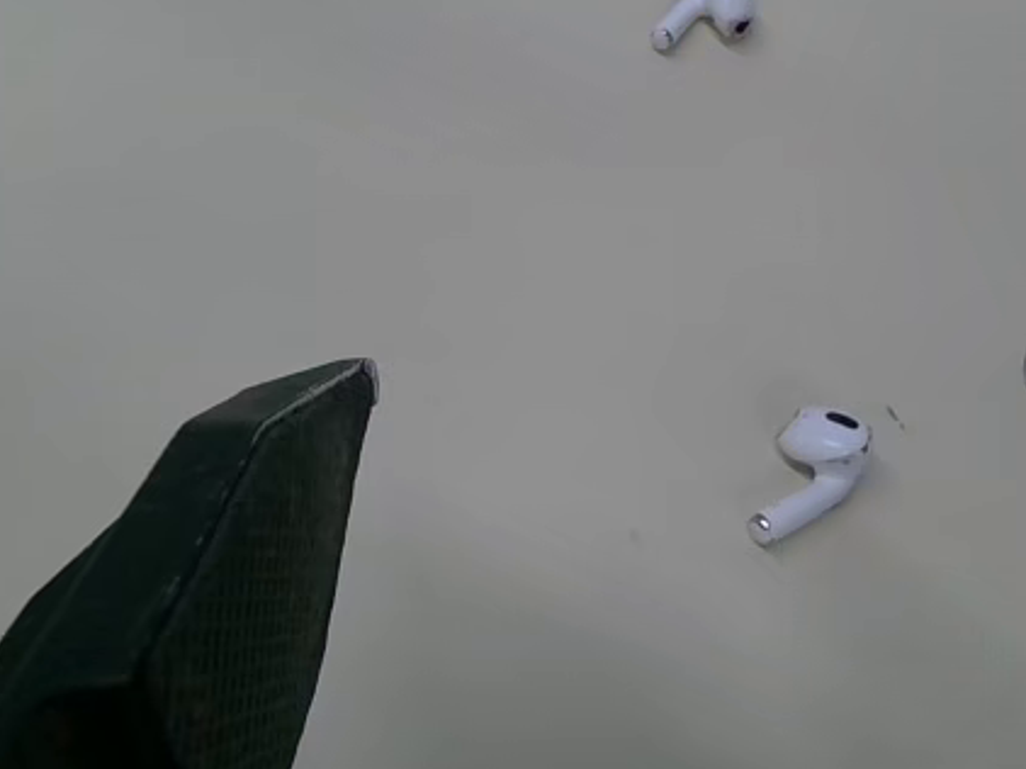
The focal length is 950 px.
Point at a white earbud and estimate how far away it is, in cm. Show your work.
Position in the image: (825, 441)
Opposite edges: (794, 532), (836, 413)
Apparent size = √((836 − 794)² + (532 − 413)²) = 126 px
True size ≈ 2.4 cm
Depth = focal length × true size ÷ apparent size = 950 × 2.4 ÷ 126 = 18.1 cm
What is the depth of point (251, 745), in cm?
6.9
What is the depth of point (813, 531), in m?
0.175
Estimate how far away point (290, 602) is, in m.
0.077
